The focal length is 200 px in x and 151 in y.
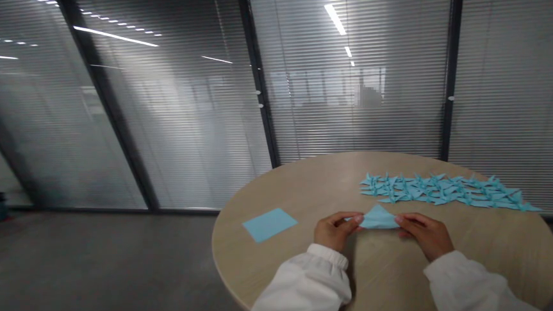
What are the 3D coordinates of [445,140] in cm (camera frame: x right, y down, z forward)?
(99.4, -10.0, 100.3)

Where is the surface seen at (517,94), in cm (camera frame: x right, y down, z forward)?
(128.7, -42.5, 73.9)

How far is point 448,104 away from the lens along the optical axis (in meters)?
0.894

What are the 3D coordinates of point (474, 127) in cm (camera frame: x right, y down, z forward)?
(110.8, -19.5, 89.0)

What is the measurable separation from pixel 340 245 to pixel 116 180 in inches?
88.37

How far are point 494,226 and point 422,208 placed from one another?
15.3cm

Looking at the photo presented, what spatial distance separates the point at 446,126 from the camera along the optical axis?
3.125 ft

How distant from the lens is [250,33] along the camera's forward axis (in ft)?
3.781

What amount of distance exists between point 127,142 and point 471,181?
88.56 inches

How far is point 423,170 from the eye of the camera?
654 mm

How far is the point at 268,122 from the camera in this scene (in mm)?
1386

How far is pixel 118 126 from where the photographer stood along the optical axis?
6.338 feet

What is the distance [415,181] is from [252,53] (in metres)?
1.217

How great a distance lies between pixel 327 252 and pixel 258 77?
4.038 feet

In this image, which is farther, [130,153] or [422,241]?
[130,153]

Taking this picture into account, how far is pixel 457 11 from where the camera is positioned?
0.669 m

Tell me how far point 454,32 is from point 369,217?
4.023 ft

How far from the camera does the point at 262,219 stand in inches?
23.28

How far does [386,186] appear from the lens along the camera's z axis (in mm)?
603
